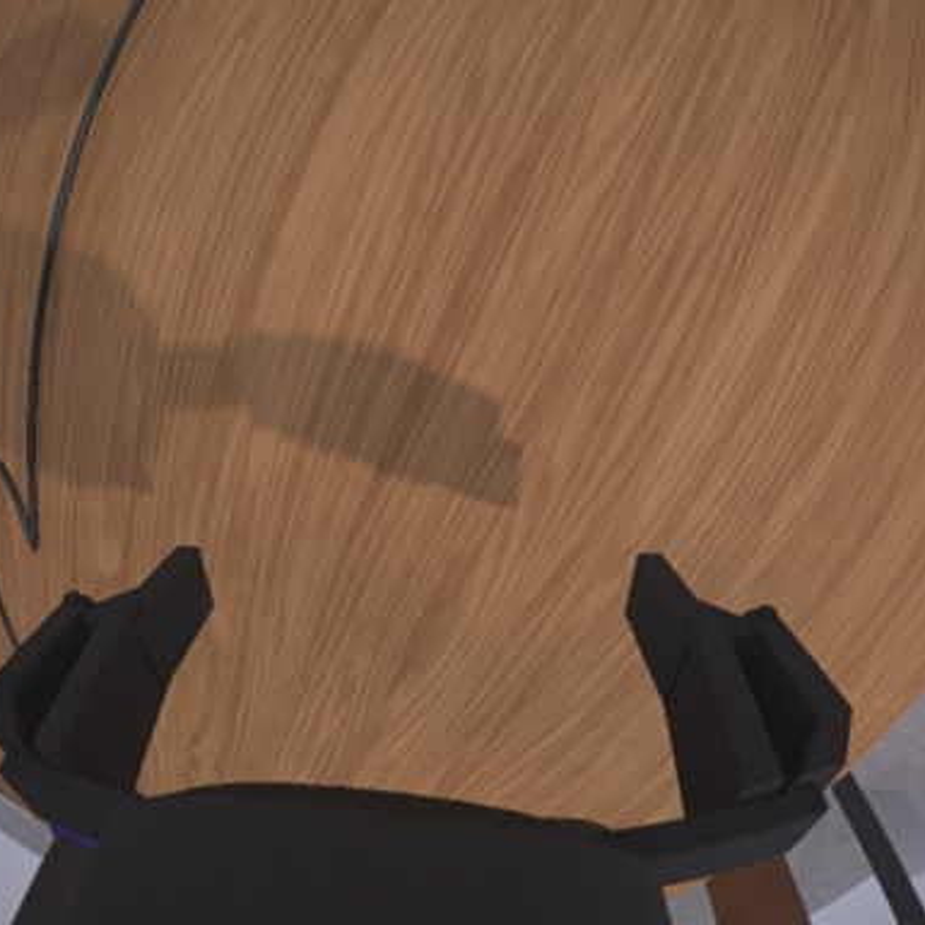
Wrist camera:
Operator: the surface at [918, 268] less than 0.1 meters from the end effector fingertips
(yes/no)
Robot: No.
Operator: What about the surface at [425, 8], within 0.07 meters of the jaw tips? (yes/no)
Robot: No.
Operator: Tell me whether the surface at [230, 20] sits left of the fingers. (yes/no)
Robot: Yes.
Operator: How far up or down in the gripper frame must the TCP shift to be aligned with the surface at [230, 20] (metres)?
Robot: Up by 0.155 meters.
